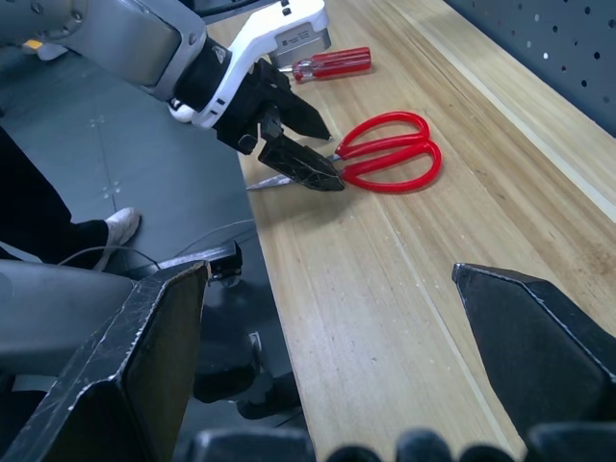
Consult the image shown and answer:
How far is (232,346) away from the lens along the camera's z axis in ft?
1.576

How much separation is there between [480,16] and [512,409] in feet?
1.424

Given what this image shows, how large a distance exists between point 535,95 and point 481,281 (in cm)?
30.6

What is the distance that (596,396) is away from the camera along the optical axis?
0.060 m

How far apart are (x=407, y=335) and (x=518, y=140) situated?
186 mm

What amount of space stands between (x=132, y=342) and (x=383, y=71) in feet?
1.259

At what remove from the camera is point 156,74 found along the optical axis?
239 millimetres

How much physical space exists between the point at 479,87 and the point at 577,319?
331mm

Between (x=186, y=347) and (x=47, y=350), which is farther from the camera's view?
(x=47, y=350)

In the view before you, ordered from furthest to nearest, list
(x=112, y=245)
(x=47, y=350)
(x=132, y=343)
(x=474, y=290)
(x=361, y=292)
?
(x=112, y=245)
(x=47, y=350)
(x=361, y=292)
(x=474, y=290)
(x=132, y=343)

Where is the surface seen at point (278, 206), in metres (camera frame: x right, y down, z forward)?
(-0.020, -0.019, 0.299)

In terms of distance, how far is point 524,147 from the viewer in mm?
291

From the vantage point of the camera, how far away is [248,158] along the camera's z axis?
337 millimetres

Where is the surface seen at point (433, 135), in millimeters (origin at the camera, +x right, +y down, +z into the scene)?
(108, -80, 316)

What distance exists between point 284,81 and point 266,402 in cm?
60.1

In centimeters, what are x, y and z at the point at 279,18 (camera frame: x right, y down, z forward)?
(-1.6, -13.6, 24.2)

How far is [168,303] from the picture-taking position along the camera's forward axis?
7.4 cm

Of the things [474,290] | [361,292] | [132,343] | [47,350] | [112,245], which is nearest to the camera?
[132,343]

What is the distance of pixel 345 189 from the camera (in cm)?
29.8

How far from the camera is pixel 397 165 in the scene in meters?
0.305

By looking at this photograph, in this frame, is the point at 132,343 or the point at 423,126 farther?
the point at 423,126

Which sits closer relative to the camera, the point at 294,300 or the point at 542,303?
the point at 542,303

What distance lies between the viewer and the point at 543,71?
335mm
